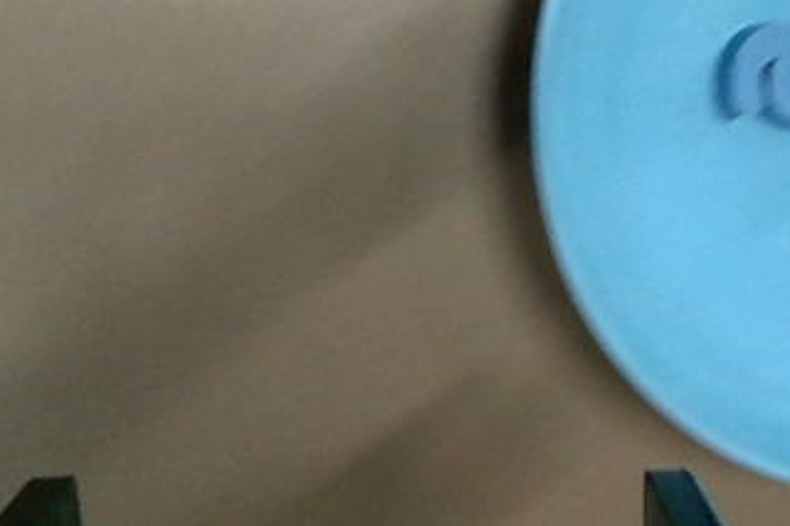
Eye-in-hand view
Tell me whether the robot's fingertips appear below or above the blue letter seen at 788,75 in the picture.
Below.
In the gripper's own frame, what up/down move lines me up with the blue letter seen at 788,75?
67 millimetres up.
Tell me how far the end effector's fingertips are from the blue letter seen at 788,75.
About 140 millimetres.
